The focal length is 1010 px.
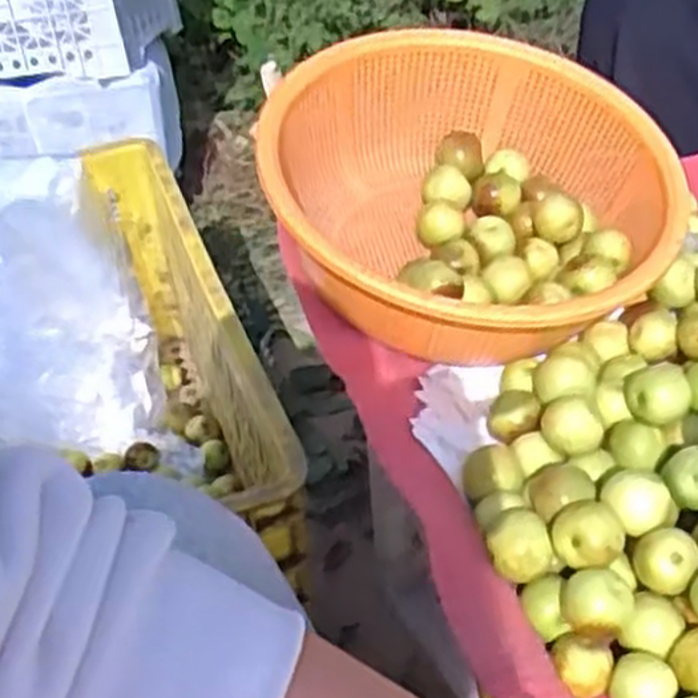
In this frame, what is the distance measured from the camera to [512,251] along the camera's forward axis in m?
0.674

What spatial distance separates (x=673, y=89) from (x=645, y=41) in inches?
2.60

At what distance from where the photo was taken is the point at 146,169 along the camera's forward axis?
1.071 metres

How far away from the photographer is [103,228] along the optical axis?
110.9 centimetres

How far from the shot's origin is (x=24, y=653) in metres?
0.279

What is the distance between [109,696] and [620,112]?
0.544 metres

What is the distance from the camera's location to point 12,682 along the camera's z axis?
27.8cm

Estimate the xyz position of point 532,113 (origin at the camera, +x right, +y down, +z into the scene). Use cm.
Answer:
(13.3, -16.9, 73.4)

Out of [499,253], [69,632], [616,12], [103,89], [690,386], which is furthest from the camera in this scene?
[103,89]

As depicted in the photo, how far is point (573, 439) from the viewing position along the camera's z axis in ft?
1.794

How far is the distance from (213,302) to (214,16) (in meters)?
1.311

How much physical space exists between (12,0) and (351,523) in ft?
2.719

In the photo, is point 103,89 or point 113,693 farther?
point 103,89

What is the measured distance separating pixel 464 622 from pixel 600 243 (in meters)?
0.299

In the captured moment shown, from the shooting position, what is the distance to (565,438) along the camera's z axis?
1.794 ft

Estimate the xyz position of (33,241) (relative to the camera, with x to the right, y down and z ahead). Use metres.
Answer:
(-0.337, -0.115, 1.094)

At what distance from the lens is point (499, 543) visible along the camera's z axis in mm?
487

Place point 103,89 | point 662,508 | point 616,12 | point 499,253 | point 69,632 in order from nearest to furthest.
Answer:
1. point 69,632
2. point 662,508
3. point 499,253
4. point 616,12
5. point 103,89

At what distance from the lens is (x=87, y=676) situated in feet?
0.928

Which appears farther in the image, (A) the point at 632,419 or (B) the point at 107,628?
(A) the point at 632,419

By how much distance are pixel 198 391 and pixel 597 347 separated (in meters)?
0.636

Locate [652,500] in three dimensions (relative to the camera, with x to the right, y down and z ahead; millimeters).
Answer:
(151, 75, 497)

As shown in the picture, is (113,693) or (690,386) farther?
(690,386)
